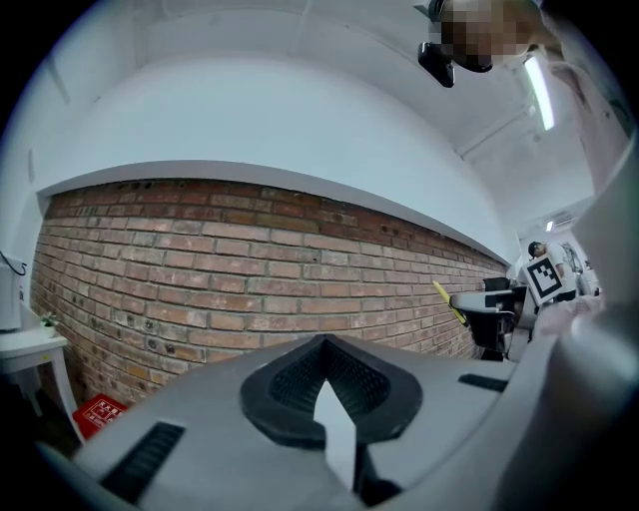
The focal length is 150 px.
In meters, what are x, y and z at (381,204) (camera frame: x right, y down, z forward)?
(0.253, -0.219, 0.579)

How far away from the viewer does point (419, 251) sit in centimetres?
74.2

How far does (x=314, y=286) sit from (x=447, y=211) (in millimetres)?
897

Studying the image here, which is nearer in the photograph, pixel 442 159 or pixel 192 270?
pixel 192 270

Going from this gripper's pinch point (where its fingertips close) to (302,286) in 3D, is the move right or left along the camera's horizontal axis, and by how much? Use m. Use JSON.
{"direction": "left", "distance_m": 0.072}

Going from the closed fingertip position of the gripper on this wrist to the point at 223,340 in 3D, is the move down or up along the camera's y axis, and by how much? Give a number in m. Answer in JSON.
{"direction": "down", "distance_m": 0.205}

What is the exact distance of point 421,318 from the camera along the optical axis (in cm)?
64.6

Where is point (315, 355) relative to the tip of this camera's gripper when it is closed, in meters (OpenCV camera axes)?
(-0.012, 0.014, -0.019)

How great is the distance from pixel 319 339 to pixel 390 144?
0.972 meters

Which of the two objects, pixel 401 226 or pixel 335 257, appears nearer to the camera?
pixel 335 257

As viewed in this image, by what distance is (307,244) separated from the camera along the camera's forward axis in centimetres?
54.1

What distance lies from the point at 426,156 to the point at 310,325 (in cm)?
128.4

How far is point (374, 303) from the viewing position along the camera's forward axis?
576 mm

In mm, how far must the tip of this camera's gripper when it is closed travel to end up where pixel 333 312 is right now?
432

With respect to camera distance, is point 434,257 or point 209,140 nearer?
point 209,140

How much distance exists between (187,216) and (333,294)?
1.973ft

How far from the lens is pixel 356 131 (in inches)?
23.51

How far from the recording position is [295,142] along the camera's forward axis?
18.02 inches

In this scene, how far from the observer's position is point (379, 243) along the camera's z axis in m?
0.655

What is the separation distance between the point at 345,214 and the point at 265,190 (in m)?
0.344

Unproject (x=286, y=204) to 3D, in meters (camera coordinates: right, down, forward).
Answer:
(-0.133, -0.202, 0.549)

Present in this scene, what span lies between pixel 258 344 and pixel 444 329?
3.251 ft

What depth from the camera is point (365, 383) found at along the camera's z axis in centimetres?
6.4

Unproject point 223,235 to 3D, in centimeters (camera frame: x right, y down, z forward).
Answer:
(-32.8, -7.4, 45.2)

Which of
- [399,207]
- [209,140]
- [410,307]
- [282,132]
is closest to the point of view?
[209,140]

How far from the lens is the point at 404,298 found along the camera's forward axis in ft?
2.081

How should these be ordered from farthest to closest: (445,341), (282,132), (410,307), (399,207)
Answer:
(445,341) → (410,307) → (399,207) → (282,132)
